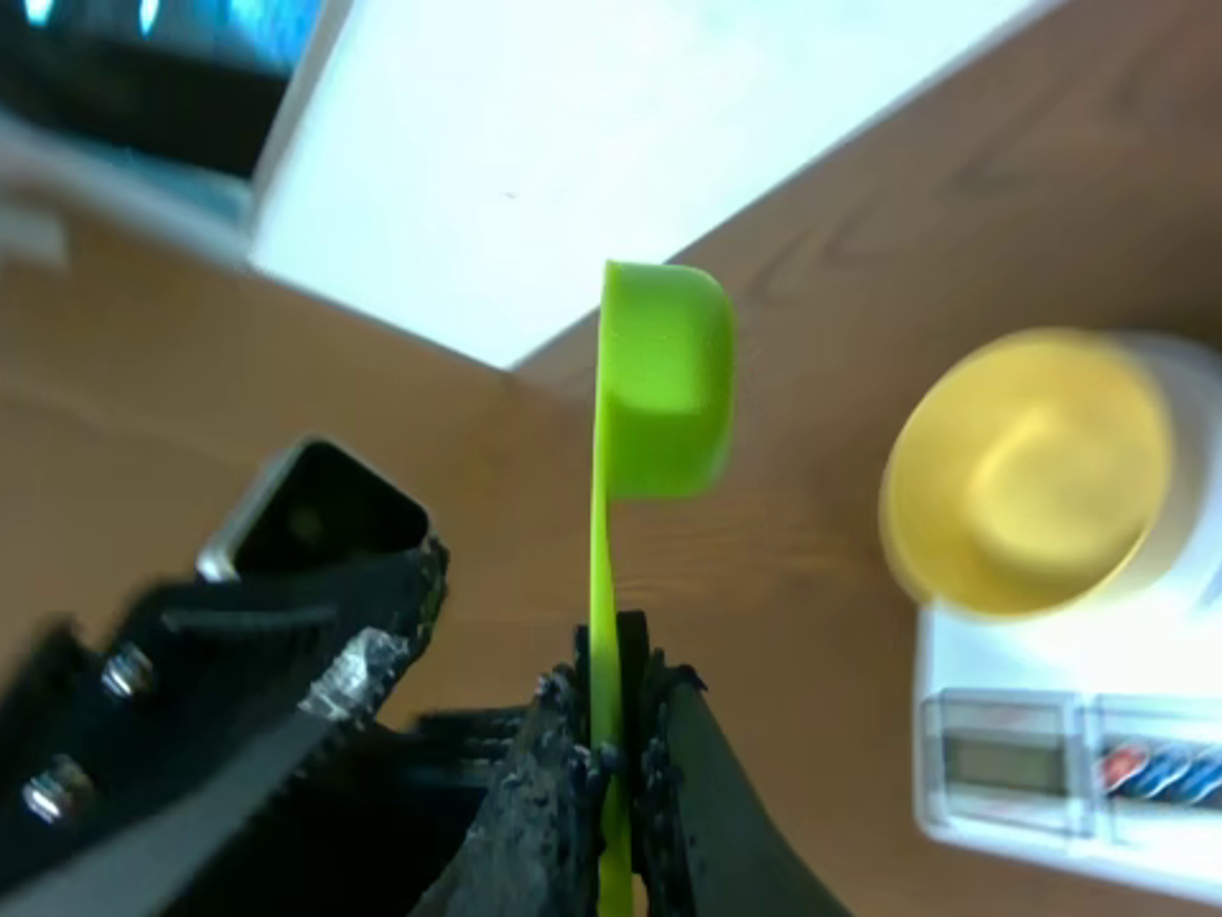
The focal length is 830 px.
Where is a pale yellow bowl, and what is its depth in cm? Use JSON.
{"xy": [1034, 520], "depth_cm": 35.9}
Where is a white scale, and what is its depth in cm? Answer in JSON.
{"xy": [1129, 762], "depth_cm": 31.4}
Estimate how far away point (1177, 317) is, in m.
0.375
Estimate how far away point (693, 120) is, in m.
0.648
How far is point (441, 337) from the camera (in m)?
1.076
